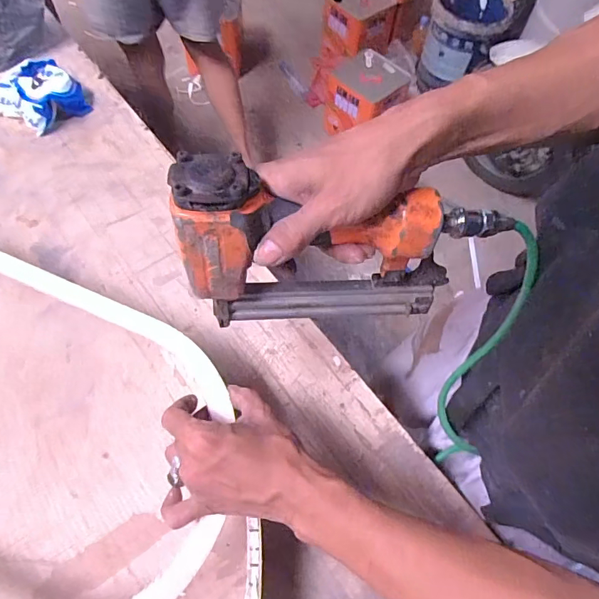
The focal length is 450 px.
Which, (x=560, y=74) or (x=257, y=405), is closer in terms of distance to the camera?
(x=560, y=74)

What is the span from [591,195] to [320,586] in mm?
414

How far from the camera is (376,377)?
85.7 cm

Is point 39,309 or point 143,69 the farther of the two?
point 143,69

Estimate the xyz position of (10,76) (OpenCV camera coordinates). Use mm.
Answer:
(-437, -337, 692)

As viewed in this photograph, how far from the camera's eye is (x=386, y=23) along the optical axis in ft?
6.505

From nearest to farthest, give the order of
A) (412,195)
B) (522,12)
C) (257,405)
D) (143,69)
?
1. (412,195)
2. (257,405)
3. (143,69)
4. (522,12)

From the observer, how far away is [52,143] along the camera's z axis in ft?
2.220

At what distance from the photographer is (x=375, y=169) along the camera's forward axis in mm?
292

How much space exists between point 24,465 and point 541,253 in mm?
543

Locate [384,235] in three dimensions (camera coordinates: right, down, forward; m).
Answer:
(0.064, -0.048, 0.341)

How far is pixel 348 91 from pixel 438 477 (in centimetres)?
147.3

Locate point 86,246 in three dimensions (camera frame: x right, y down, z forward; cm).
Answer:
(-28.8, -7.1, 60.9)

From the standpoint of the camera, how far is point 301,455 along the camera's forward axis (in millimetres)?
351

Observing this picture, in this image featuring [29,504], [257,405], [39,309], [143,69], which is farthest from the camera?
[143,69]

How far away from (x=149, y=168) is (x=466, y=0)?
1.694 m

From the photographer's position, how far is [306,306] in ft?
1.370

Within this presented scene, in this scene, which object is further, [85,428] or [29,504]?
[85,428]

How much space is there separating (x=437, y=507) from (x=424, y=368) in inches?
10.93

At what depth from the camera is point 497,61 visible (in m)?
1.464

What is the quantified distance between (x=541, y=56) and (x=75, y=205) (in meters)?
0.585

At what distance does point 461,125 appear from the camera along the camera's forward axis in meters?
0.296

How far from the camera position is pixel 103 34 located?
1.162 m
